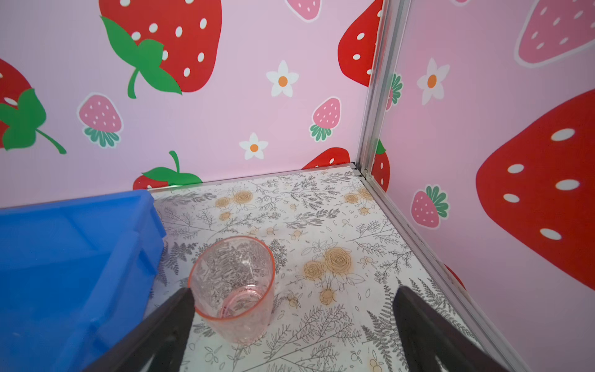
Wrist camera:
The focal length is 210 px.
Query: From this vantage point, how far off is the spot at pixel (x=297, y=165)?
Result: roughly 53.0 cm
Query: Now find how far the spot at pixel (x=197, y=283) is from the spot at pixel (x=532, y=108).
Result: roughly 38.0 cm
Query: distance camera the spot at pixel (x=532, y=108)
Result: roughly 21.4 cm
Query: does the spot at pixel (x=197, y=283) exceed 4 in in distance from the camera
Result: yes
